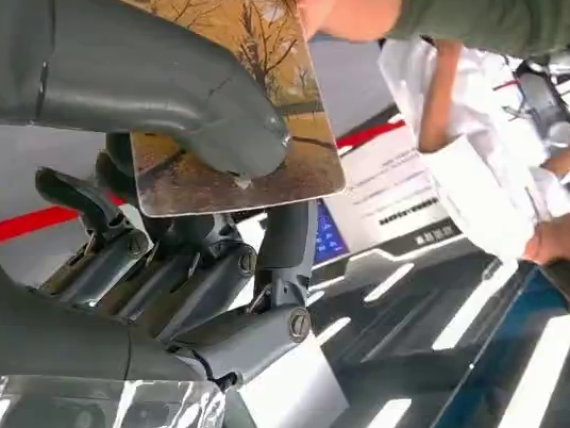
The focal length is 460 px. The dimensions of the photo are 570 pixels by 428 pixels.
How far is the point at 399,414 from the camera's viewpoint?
10.052 ft

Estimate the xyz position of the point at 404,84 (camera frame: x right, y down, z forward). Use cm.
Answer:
(40.4, -43.7, 157.8)

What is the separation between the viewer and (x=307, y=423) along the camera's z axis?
3.17m

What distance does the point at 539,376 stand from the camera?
294.9cm

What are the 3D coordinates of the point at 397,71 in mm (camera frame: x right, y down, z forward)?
(383, -486, 1597)

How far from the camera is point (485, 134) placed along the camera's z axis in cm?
147.3

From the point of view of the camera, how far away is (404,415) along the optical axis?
3.07 metres

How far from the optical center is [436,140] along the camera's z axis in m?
1.36

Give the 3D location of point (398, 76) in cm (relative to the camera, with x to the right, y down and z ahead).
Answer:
(38.6, -47.1, 159.5)

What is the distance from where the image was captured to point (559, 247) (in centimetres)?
145.8

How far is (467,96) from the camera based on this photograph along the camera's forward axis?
1.52 meters

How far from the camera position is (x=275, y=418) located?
3014 millimetres
